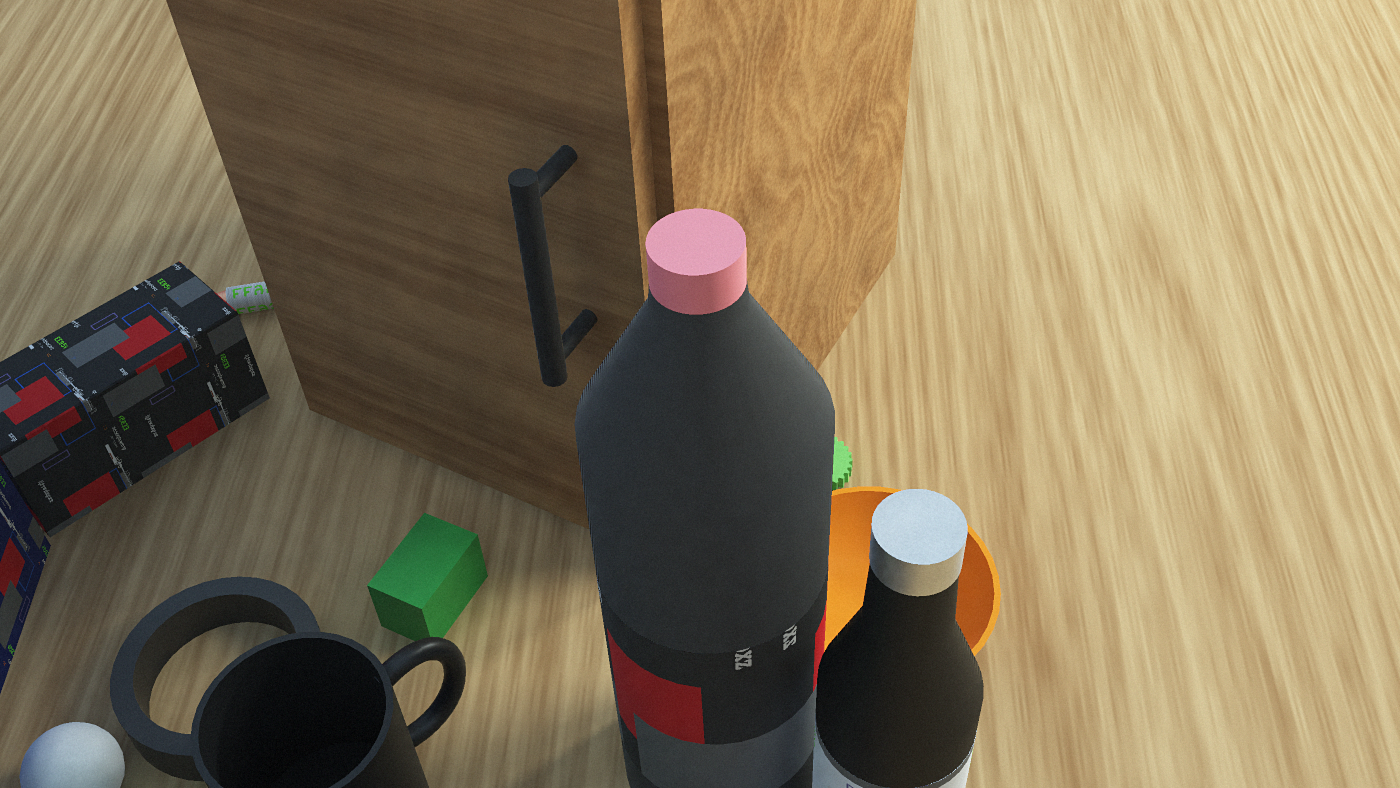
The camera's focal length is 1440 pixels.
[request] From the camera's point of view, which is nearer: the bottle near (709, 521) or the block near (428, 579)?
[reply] the bottle
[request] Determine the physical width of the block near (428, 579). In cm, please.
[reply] approx. 4.5 centimeters
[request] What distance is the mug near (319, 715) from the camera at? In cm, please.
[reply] approx. 64.5 centimeters
